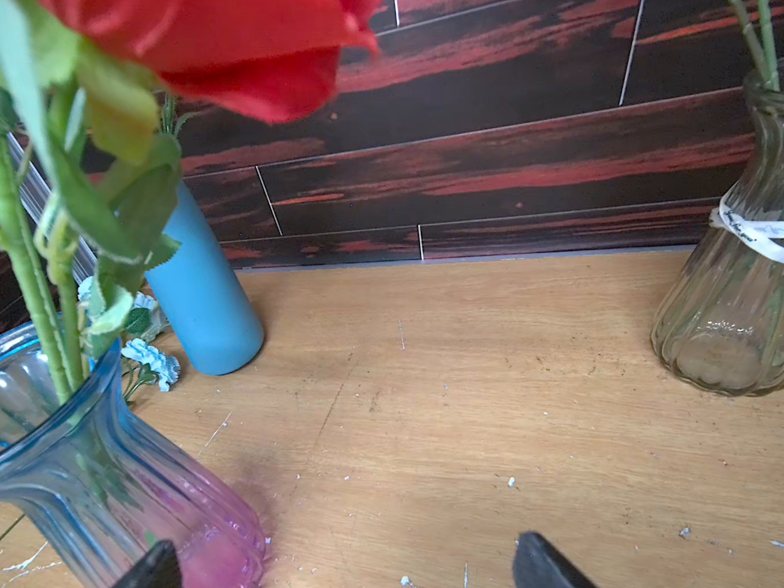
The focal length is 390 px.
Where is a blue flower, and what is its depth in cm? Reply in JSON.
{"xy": [138, 349], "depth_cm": 47.5}
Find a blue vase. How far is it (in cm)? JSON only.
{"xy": [196, 287], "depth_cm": 42.7}
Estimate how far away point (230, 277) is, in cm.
44.8
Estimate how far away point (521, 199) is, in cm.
49.6
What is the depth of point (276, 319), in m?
0.55
